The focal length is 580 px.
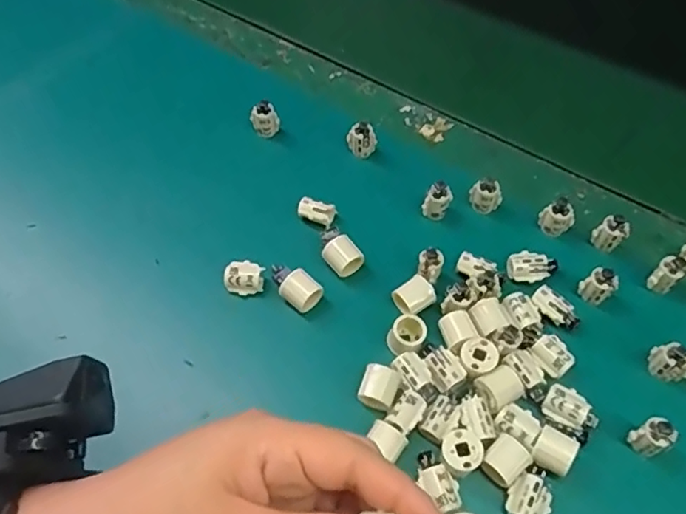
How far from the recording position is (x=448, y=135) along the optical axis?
44.0 cm

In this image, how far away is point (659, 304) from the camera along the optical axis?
355 millimetres

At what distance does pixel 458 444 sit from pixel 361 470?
0.102 metres

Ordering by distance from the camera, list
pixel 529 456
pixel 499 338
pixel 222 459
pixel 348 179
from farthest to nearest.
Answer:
pixel 348 179
pixel 499 338
pixel 529 456
pixel 222 459

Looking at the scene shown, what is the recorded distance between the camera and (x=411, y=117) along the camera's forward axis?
447 mm

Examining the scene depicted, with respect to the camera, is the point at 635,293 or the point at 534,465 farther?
the point at 635,293

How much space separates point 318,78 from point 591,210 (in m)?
0.234

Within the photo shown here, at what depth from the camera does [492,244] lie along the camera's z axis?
391mm

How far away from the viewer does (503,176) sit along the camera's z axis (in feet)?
1.351

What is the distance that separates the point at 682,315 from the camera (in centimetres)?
35.2

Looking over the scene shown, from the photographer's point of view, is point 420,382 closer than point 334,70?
Yes

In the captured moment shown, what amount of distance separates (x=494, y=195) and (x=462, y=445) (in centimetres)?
16.4

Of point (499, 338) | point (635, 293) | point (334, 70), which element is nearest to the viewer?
point (499, 338)

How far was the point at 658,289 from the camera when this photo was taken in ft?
1.157

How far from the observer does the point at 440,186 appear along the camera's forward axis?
37.1 centimetres

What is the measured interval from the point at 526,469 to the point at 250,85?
0.383 m

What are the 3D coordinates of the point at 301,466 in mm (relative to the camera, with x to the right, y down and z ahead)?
(-14, 72, 202)

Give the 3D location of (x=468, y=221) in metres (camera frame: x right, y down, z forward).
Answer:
(0.085, -0.024, 0.397)

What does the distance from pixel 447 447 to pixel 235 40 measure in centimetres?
37.9

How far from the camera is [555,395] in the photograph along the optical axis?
1.017ft

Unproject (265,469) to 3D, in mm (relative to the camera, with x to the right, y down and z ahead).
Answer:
(-27, 73, 200)

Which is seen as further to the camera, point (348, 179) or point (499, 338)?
point (348, 179)

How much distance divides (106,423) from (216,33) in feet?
1.237
